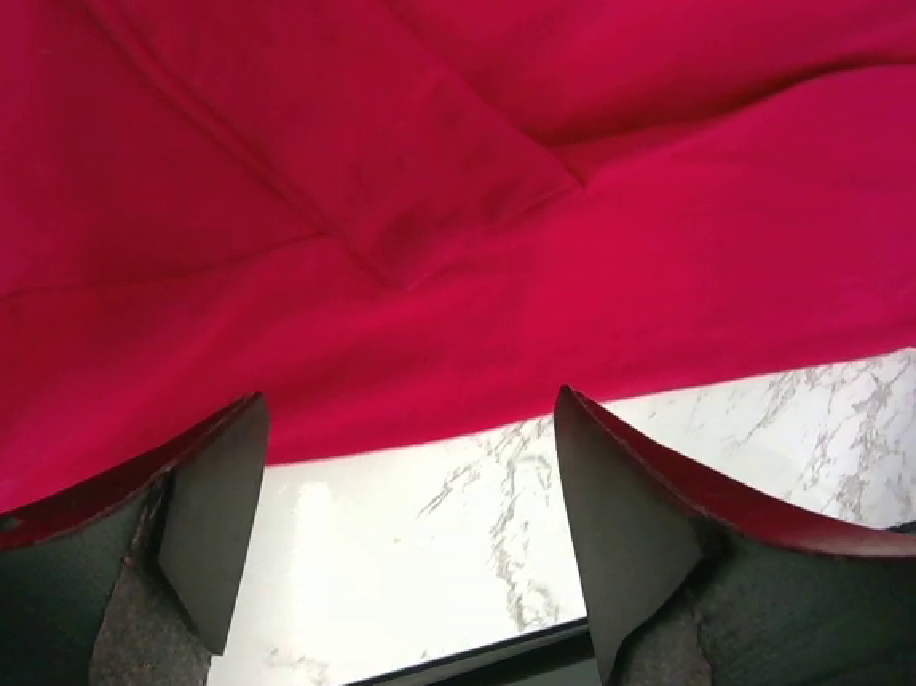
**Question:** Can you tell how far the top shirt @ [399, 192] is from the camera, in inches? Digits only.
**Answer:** 7.4

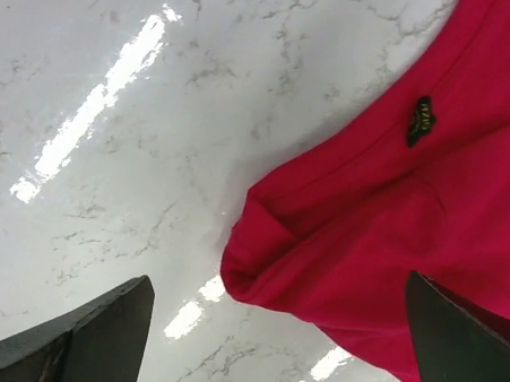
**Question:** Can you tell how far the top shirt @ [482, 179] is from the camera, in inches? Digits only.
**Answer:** 7.7

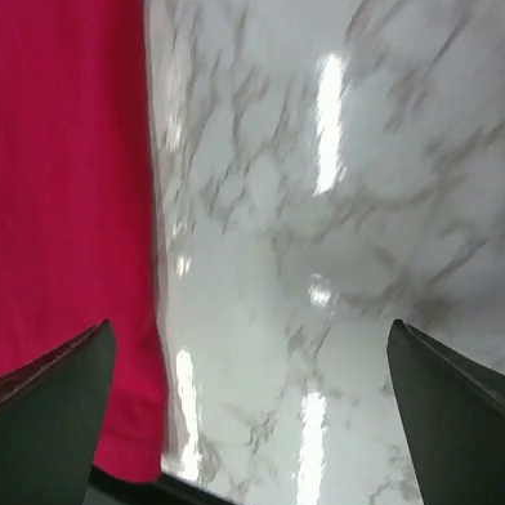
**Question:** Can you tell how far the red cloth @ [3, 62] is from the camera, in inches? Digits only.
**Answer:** 7.6

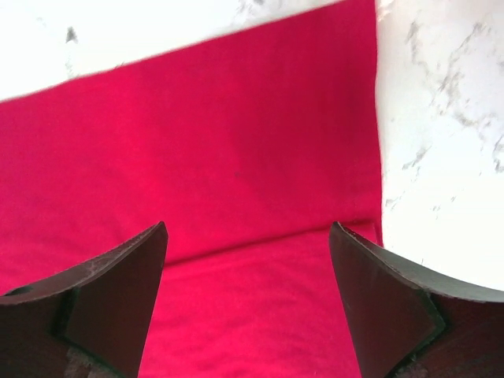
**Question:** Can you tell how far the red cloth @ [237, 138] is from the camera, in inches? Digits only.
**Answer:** 8.0

